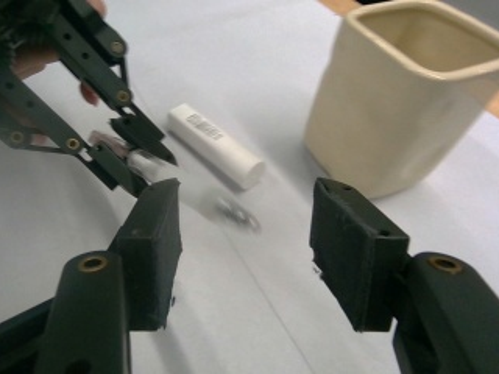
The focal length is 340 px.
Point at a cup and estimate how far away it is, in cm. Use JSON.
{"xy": [417, 94], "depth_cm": 17.1}
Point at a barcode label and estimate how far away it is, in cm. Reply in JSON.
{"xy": [205, 127], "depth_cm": 25.9}
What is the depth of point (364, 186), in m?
0.229
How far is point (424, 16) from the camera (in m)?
0.223
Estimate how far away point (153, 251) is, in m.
0.070
